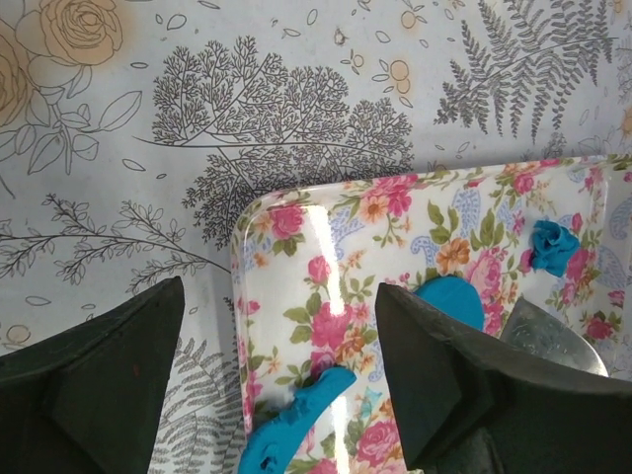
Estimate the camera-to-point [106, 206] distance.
158 mm.
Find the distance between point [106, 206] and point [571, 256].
275 mm.
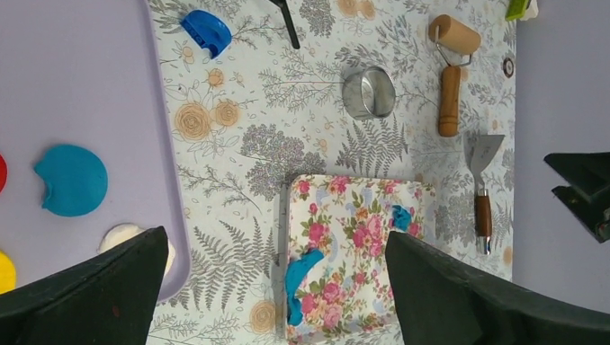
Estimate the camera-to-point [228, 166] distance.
422 mm.
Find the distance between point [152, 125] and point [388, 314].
435 mm.
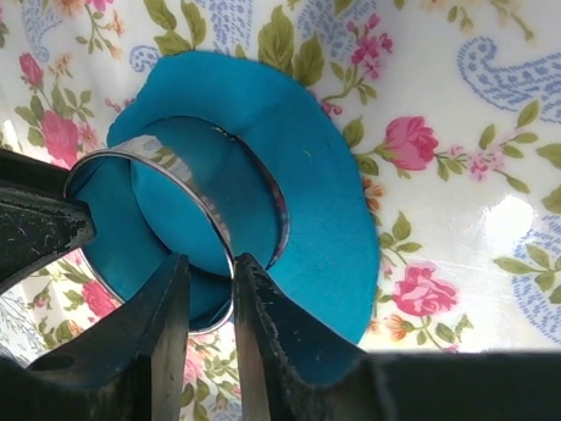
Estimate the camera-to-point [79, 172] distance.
169 mm.
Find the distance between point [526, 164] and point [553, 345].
56 mm.
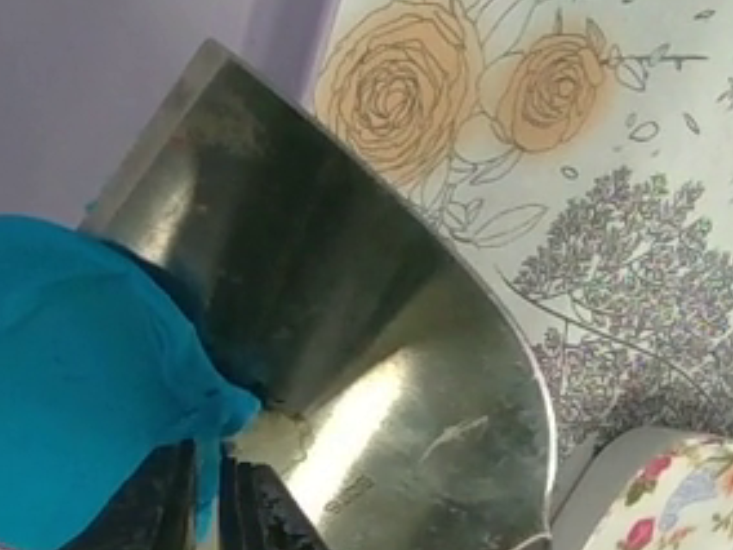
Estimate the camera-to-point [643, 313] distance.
301 mm.
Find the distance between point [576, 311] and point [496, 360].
148 mm.
